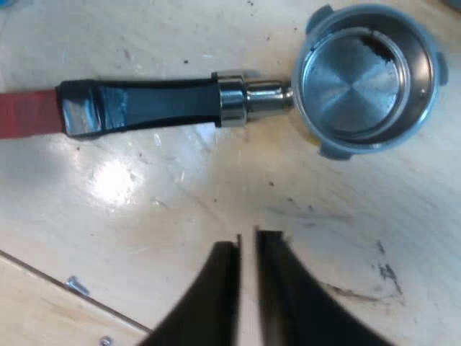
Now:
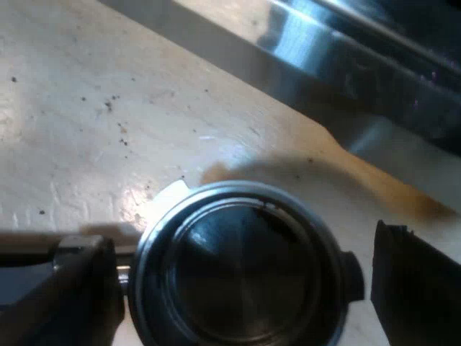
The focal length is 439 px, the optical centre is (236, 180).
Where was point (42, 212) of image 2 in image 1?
[186, 61]
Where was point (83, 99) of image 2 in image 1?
out of view
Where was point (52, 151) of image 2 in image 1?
[194, 12]
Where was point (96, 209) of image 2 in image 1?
[228, 57]
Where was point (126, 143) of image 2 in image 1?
[252, 4]
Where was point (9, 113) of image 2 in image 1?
out of view
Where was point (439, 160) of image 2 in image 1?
out of view
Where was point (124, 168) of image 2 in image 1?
[250, 24]
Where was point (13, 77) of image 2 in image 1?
out of view
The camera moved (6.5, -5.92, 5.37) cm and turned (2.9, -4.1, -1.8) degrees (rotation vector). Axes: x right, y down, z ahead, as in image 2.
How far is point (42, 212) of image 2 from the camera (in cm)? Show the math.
Match in image 1: (186, 61)
Lens distortion: small
With the camera's turn undone = (186, 61) rotated by (-2.9, 4.1, 1.8) degrees = (221, 84)
Shift in x = 221 - 42 = 179 px
Pixels from centre = 221 - 236 = -15 px
Depth = (focal length * move right - pixels from centre * move ahead) / shift = (439 * 6.5 - (-15) * 5.37) / 179 = (2853.5 - (-80.55)) / 179 = 2934.05 / 179 = 16.4 cm
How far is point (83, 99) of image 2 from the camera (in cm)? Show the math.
Match in image 1: out of view, so can't triangulate
Depth: about 16.0 cm
